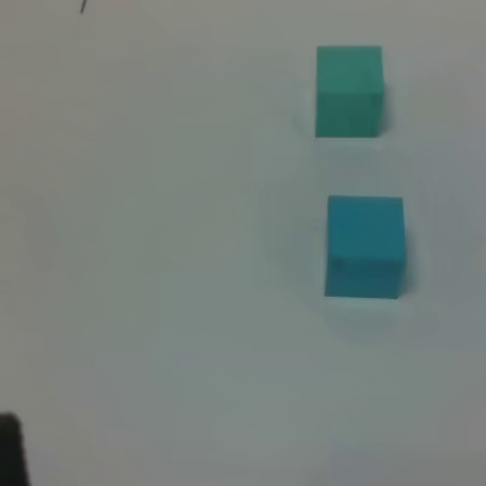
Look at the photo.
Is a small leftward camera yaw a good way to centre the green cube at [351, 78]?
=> No.
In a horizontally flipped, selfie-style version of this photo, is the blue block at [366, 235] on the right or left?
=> Left.
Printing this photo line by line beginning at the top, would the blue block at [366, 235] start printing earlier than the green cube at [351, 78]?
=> No.
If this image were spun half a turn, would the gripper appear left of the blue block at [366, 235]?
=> No.
